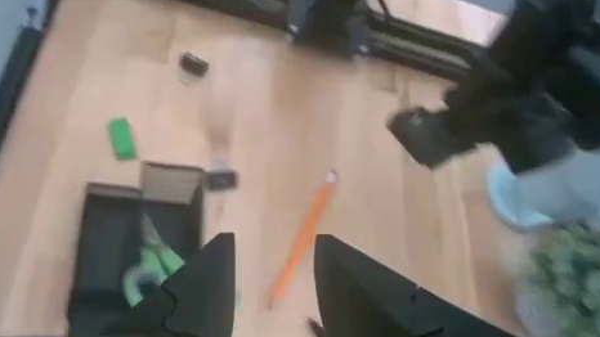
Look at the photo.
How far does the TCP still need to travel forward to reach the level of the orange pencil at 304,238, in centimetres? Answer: 33.2 cm ahead.
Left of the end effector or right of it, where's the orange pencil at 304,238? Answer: Looks like right.
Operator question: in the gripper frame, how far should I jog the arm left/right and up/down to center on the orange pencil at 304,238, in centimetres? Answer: Move the gripper 6.1 cm to the right and 16.8 cm down.
